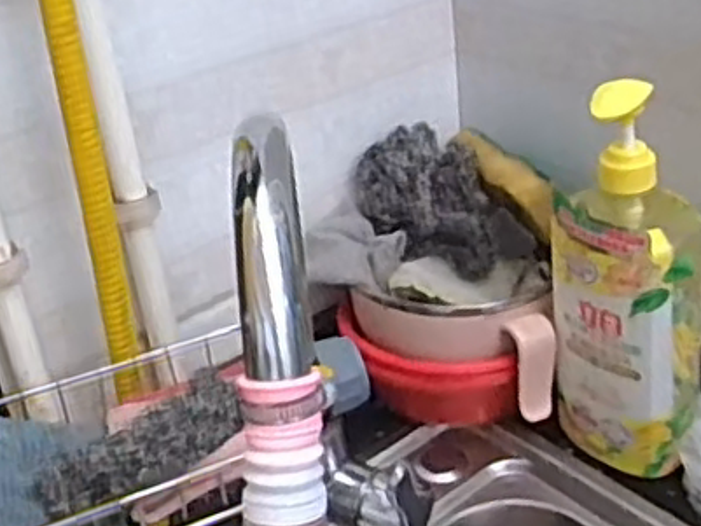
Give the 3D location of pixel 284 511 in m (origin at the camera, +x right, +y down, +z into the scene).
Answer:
(-0.023, 0.087, 0.369)

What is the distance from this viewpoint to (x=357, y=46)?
2.481 feet

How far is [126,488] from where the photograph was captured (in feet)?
1.67

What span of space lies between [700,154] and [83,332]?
16.59 inches

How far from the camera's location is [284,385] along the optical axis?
36.5 centimetres

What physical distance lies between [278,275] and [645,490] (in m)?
0.40

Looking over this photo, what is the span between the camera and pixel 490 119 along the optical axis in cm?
81.9

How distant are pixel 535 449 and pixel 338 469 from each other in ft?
0.54

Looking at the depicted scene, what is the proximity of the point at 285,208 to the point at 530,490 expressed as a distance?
0.38 m

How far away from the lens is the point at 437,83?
81.7 cm

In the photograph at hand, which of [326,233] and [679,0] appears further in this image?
[326,233]

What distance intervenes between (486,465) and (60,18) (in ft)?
1.35

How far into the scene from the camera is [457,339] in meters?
0.71

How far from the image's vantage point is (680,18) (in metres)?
0.63

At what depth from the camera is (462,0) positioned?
78.8 cm

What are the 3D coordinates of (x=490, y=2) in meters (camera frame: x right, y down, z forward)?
(0.108, -0.201, 0.762)

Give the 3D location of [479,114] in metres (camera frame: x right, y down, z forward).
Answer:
(0.107, -0.123, 0.824)

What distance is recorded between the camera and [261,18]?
27.40 inches

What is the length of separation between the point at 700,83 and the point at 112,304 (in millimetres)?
397
